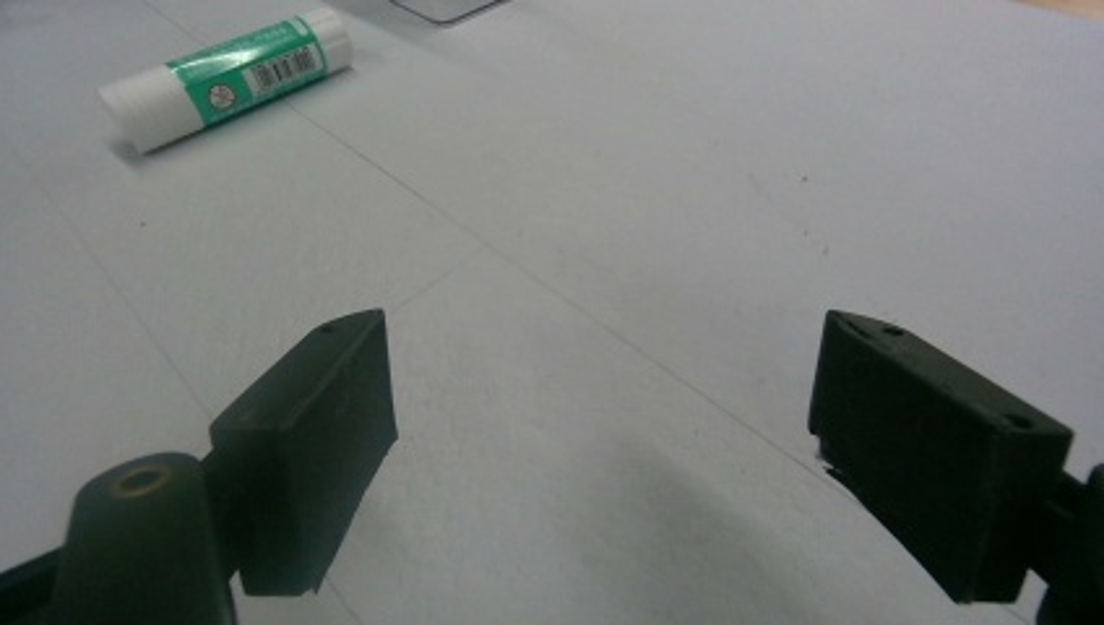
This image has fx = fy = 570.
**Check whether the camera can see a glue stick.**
Yes.

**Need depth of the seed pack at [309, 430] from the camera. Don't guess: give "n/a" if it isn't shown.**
n/a

